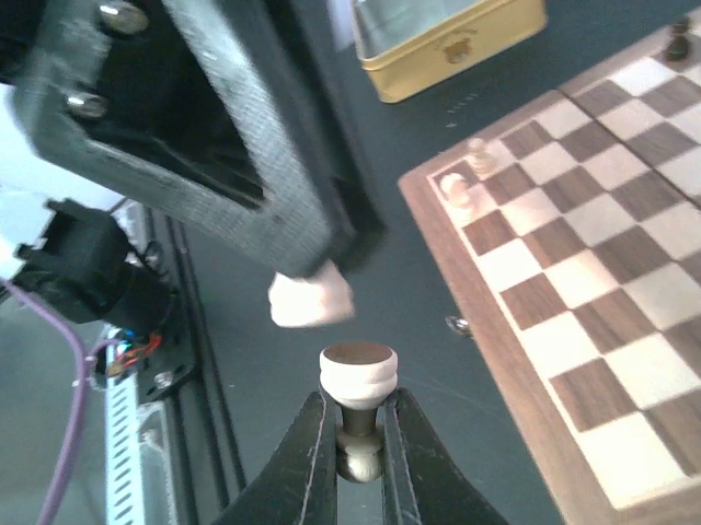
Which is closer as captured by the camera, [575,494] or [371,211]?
[371,211]

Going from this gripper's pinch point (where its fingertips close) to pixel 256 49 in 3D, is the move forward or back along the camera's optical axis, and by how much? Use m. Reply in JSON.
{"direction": "back", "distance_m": 0.017}

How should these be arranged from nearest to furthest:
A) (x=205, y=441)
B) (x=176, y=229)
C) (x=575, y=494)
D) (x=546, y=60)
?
(x=575, y=494)
(x=205, y=441)
(x=546, y=60)
(x=176, y=229)

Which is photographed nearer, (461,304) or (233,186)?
(233,186)

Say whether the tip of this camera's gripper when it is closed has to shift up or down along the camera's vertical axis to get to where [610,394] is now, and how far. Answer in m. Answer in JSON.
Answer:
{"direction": "down", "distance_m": 0.032}

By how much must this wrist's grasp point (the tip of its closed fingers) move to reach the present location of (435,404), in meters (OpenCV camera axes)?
(0.055, 0.058, 0.182)

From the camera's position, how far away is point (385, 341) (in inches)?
12.59

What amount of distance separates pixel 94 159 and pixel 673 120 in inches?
12.93

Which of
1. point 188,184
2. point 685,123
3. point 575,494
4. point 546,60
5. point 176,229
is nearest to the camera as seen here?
point 188,184

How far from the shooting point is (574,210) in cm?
27.4

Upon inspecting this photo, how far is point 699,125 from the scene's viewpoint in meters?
0.263

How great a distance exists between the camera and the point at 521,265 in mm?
272

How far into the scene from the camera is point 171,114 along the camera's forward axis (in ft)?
0.348

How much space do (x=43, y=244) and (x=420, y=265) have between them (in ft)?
0.978

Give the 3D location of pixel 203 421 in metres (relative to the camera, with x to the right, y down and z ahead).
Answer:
(-0.121, 0.134, 0.363)

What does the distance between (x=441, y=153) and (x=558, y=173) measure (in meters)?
0.123

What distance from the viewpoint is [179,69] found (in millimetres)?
98

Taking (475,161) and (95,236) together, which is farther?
(95,236)

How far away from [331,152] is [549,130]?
0.923ft

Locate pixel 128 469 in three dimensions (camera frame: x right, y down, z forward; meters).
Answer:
(-0.191, 0.181, 0.372)

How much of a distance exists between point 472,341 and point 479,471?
8.0 cm

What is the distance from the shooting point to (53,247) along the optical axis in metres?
0.340

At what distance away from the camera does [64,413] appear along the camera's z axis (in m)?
0.467

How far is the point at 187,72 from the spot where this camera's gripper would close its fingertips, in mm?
89

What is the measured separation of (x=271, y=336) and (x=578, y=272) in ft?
0.809

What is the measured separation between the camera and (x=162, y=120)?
0.344 feet

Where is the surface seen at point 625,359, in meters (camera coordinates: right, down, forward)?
(0.143, 0.049, 0.217)
